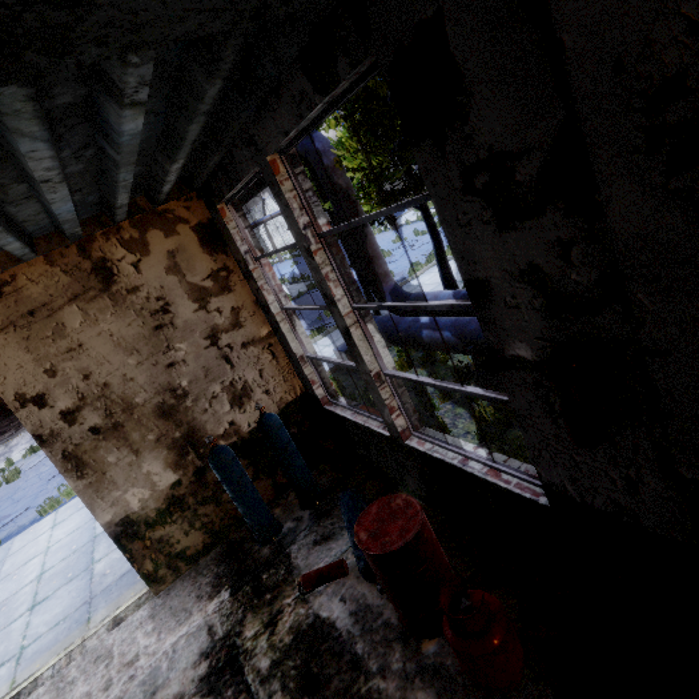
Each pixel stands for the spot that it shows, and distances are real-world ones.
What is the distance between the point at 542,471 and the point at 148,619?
5.28m

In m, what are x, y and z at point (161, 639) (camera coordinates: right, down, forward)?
(-2.21, 3.40, 5.09)

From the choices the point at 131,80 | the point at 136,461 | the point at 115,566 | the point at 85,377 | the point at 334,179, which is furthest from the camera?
the point at 334,179

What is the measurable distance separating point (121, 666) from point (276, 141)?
5936mm

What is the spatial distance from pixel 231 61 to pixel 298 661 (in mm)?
4878

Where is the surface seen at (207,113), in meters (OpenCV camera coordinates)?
(-1.00, -1.66, 2.90)

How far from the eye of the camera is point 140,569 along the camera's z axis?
18.7 ft

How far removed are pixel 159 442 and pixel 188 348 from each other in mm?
1313

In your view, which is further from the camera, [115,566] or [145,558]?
[115,566]

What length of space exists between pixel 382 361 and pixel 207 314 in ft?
9.18

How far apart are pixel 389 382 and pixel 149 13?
4.04m

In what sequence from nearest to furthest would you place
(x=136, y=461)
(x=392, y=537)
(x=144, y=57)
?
(x=144, y=57)
(x=392, y=537)
(x=136, y=461)

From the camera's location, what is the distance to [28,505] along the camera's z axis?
38.5 feet

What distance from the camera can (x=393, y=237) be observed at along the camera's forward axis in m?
27.2

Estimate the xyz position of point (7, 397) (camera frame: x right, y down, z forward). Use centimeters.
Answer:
(-395, 55, 481)

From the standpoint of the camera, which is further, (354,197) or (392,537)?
(354,197)

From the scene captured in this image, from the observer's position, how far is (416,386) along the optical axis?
762cm

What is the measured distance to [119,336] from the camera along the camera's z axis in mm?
5328

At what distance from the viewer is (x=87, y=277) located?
16.7 feet

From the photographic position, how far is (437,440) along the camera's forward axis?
438 cm

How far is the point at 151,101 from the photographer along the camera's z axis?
106 inches

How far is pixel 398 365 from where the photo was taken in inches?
348

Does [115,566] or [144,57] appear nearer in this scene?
[144,57]
